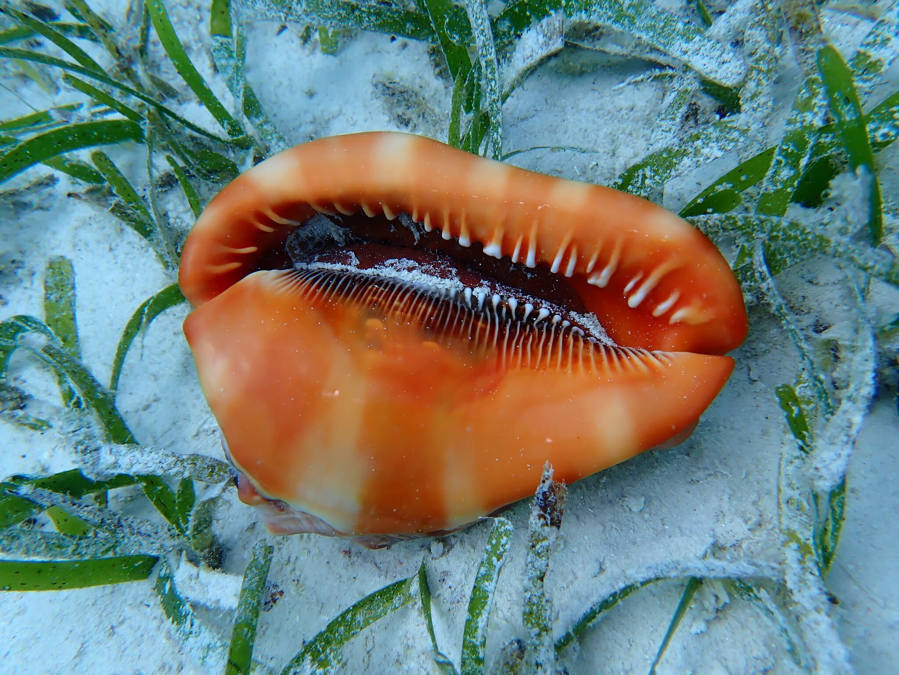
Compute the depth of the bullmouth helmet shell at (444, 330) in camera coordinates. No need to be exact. approx. 6 inches
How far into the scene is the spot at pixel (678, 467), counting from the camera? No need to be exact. approx. 6 inches
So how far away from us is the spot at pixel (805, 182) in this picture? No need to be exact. approx. 6 inches
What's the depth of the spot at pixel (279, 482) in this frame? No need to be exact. approx. 6 inches
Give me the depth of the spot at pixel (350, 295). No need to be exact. approx. 6 inches
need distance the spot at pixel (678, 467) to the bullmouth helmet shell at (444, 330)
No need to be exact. approx. 3 inches
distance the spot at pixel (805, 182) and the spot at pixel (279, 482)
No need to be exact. approx. 7 inches
